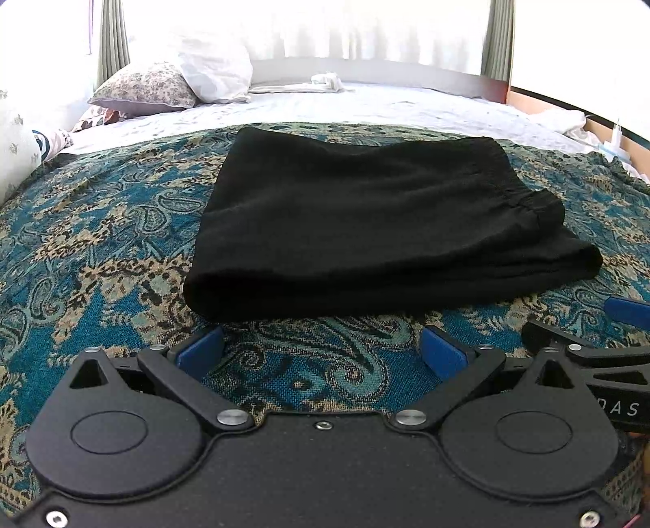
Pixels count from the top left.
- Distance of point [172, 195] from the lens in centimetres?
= 28.6
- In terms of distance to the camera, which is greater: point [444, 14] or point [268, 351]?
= point [444, 14]
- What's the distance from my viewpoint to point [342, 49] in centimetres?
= 134.6
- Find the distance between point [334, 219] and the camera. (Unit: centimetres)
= 21.2
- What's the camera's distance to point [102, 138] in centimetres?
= 63.9
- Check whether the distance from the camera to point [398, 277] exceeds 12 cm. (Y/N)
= Y
